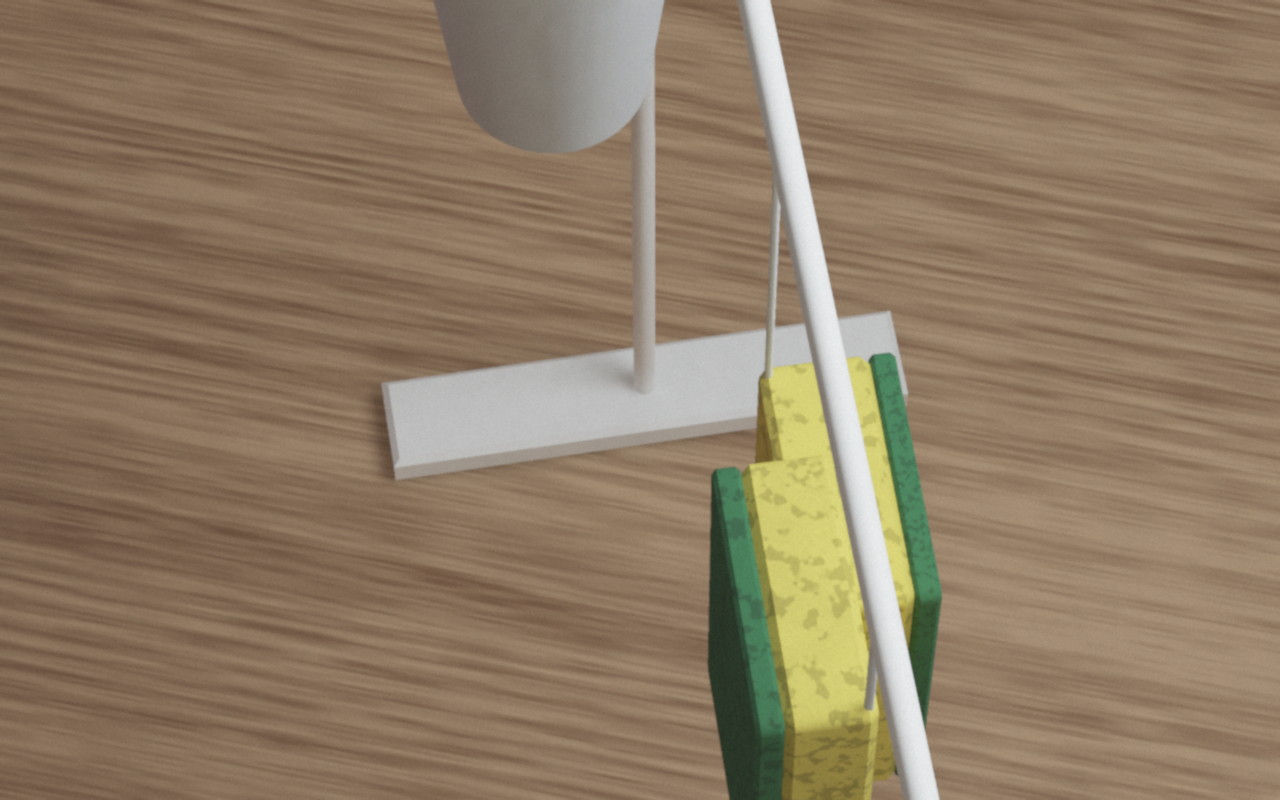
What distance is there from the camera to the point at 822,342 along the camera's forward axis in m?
0.88

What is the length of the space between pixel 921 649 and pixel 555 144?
0.16 m

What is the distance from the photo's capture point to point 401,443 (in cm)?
135.6

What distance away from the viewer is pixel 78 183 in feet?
4.65

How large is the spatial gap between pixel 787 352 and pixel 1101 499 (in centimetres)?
10.7

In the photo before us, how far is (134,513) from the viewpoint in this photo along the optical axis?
1359mm

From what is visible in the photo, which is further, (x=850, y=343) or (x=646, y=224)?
(x=850, y=343)

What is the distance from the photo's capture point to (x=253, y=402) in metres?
1.38

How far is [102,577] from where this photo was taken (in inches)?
53.07

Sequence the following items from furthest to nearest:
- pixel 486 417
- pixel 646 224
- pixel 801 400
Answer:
1. pixel 486 417
2. pixel 646 224
3. pixel 801 400

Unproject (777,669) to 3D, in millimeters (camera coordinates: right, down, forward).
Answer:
(28, 55, 900)

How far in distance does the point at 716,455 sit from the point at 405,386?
0.10m

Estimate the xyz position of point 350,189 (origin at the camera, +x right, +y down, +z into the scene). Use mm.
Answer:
(-93, -67, 1415)

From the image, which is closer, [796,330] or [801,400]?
[801,400]

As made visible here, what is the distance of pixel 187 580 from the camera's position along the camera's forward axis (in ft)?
4.42

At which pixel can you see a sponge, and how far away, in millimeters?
(787,637), 902 millimeters

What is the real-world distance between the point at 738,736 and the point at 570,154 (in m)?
0.51

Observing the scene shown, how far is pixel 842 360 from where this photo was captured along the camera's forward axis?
34.46 inches
